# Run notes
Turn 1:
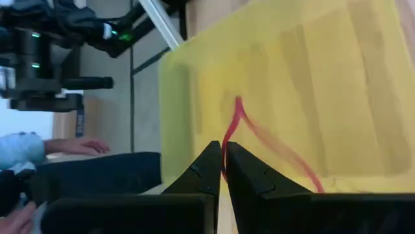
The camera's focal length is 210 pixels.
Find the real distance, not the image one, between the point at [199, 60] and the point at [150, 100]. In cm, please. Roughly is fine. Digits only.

158

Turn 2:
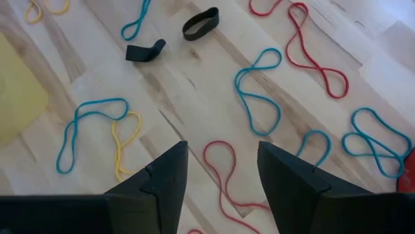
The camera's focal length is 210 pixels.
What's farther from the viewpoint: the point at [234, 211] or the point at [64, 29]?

point at [64, 29]

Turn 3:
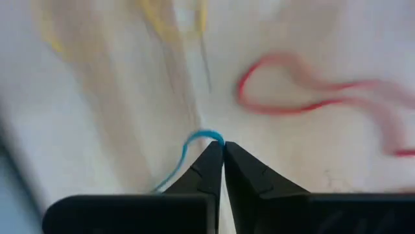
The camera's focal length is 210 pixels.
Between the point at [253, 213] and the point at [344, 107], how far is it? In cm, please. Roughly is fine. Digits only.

10

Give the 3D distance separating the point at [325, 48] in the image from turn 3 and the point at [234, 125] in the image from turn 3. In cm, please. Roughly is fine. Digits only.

7

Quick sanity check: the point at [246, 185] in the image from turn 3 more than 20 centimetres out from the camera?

No

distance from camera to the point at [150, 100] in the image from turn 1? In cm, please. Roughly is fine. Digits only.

185

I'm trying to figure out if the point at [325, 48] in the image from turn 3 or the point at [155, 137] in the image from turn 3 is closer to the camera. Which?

point at [325, 48] in the image from turn 3

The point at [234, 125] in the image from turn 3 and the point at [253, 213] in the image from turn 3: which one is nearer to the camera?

point at [253, 213] in the image from turn 3

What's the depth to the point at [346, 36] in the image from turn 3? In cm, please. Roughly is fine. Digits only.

11

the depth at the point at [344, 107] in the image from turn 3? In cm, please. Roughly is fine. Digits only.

12

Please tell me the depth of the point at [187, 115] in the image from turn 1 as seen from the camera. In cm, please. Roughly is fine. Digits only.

35

